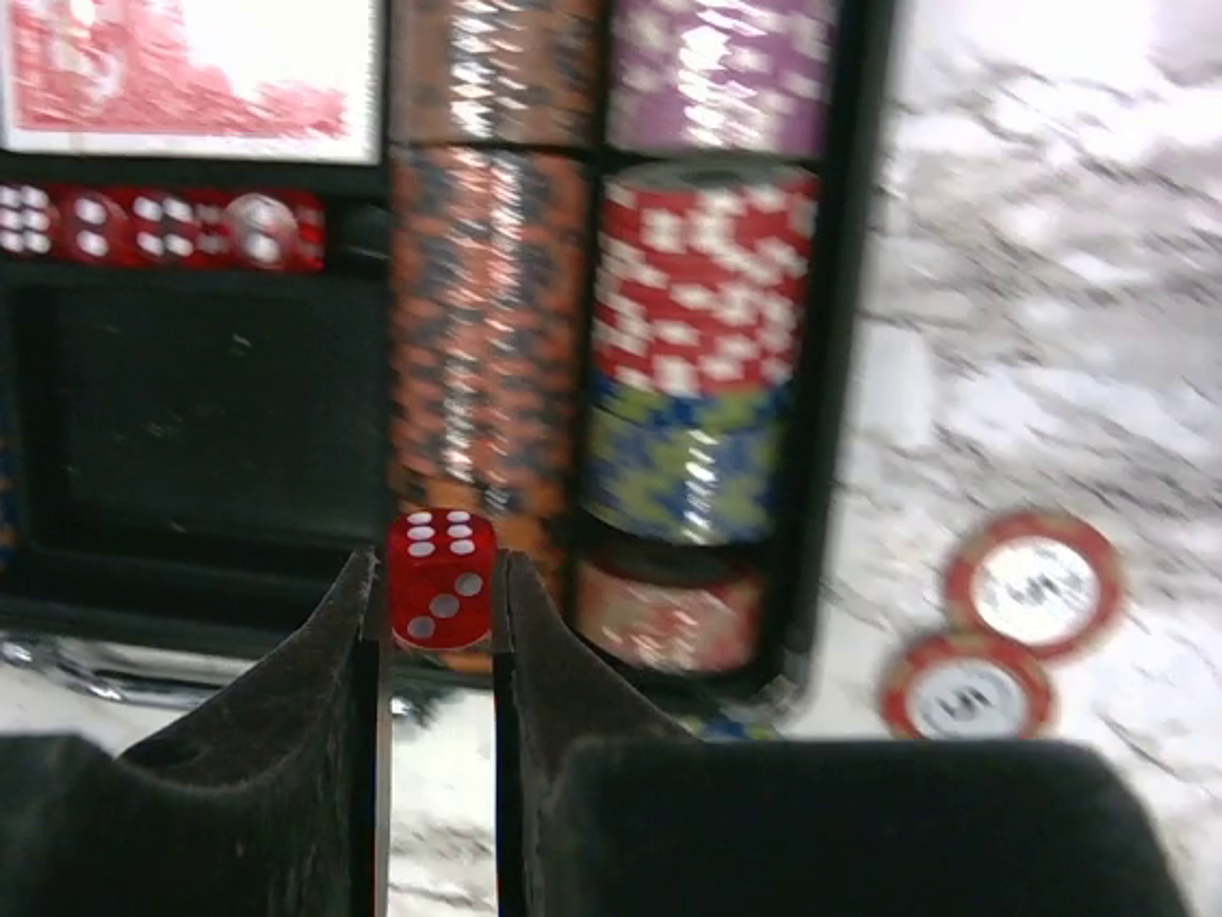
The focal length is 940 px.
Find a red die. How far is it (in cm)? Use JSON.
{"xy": [438, 543], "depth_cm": 14.9}
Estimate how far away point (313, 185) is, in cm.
20.8
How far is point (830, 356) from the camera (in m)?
0.186
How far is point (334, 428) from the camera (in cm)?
24.1
